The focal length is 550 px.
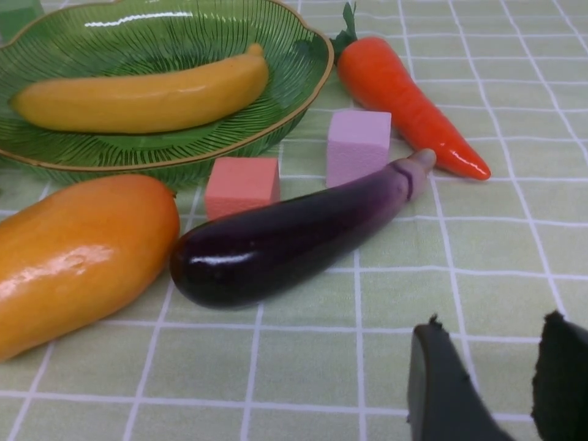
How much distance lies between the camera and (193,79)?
1.206 feet

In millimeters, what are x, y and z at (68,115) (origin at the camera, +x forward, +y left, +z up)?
(364, 149, 69)

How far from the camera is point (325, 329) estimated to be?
0.846ft

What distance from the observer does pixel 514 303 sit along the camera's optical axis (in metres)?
0.266

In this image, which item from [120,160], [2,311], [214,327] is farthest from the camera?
[120,160]

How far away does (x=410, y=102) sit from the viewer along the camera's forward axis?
352 millimetres

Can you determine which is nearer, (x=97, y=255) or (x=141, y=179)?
(x=97, y=255)

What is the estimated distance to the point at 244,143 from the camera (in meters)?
0.310

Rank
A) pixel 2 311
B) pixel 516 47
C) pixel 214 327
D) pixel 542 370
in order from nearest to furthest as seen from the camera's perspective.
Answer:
pixel 542 370 < pixel 2 311 < pixel 214 327 < pixel 516 47

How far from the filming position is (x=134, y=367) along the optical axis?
247mm

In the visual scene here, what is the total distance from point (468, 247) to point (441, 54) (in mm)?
213

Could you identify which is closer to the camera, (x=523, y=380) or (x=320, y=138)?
(x=523, y=380)

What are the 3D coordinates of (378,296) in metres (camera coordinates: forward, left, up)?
(0.271, -0.041, -0.037)

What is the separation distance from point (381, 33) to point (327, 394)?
34.5 centimetres

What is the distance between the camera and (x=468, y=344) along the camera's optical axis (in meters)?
0.250

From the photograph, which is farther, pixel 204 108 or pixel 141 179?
pixel 204 108

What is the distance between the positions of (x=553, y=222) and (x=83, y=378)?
25.0 cm

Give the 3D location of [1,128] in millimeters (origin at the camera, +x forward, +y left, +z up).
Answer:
(356, 189, 59)

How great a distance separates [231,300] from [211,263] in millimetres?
20

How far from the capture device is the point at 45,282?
0.226m

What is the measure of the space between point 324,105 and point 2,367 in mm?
266

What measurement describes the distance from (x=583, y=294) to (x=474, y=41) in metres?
0.265

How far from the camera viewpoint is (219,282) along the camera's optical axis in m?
0.242
